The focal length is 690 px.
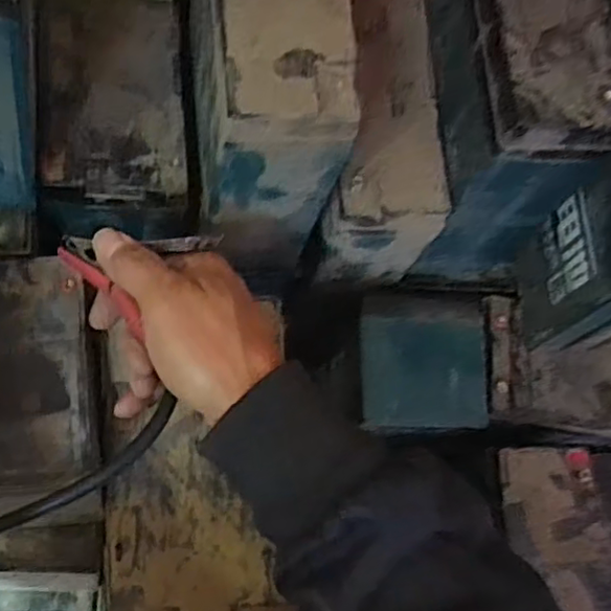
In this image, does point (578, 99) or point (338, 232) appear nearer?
point (578, 99)

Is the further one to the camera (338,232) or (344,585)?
(338,232)

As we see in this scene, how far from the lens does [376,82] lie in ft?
1.671

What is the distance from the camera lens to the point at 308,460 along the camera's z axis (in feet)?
1.066

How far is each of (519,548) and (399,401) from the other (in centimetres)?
13.2

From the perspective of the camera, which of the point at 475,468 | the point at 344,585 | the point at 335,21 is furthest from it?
the point at 475,468

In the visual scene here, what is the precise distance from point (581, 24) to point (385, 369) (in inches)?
8.93

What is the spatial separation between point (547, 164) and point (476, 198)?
42 mm

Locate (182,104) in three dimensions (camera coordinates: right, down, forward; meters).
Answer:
(-0.086, -0.130, 0.492)

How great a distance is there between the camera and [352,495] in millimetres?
316

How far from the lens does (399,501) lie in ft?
1.031

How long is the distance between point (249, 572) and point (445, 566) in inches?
4.94

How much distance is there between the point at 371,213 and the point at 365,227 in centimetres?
1.1

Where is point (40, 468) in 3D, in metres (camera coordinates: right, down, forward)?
(-0.146, 0.089, 0.356)

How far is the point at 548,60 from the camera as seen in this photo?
0.449m

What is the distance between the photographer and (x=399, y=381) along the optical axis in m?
0.518

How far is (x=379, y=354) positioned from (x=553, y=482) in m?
0.152

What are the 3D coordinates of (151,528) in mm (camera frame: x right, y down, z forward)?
(-91, 133, 388)

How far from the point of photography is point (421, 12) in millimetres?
530

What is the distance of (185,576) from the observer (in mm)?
382

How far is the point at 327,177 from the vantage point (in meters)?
0.442

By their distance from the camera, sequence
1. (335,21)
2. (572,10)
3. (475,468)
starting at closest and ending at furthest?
(335,21) < (572,10) < (475,468)

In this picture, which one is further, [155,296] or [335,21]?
[335,21]
